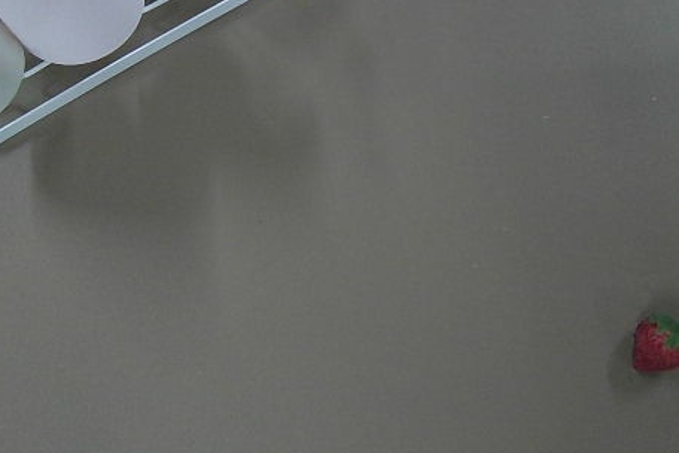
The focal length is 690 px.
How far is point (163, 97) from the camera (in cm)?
46.3
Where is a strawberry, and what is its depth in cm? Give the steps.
Position in the image: (661, 339)
Opposite edges: (662, 315), (662, 370)
Apparent size = 370 - 315 = 55 px
Physical size ~ 3.1 cm
Depth = focal length * physical size / apparent size = 690 * 3.1 / 55 = 38.9 cm
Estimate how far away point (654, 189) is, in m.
0.448
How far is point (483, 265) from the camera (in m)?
0.437
